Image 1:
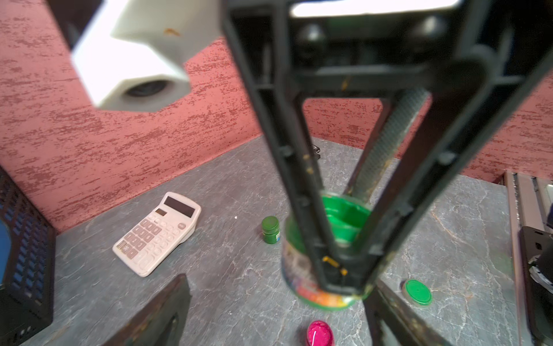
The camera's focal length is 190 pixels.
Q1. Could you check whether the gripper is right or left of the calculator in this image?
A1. Right

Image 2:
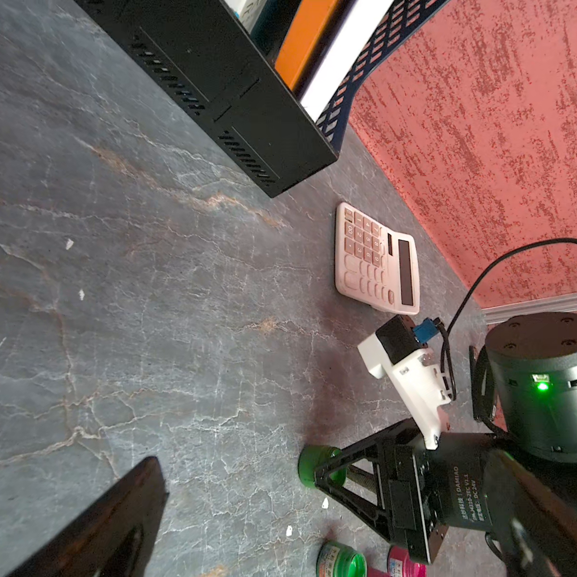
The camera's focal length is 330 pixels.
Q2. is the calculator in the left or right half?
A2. Right

